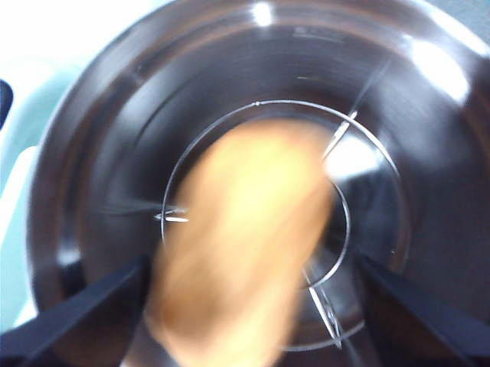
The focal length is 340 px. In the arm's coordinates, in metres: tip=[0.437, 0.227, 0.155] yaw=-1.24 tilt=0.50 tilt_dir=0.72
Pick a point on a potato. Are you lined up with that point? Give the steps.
Potato: pixel (241, 248)
Spot straight below the gripper: (253, 265)
Offset right in the image ~ -0.002 m
Offset up in the image ~ 0.008 m
Image right, in the arm's axes = (cos(yaw), sin(yaw)) = (cos(-1.24), sin(-1.24)) = (0.325, -0.946)
Image up, in the arm's axes = (-sin(yaw), cos(yaw)) = (0.946, 0.325)
Move = offset right * image right + offset up * image up = -0.002 * (0.325, -0.946) + 0.008 * (0.946, 0.325) = (0.007, 0.004) m
Goal = tip + move = (0.437, 0.227) + (0.007, 0.004) = (0.444, 0.231) m
Length of the move = sqrt(0.007**2 + 0.004**2) = 0.008 m
Lined up (within 0.02 m)? 0.008 < 0.02, so yes
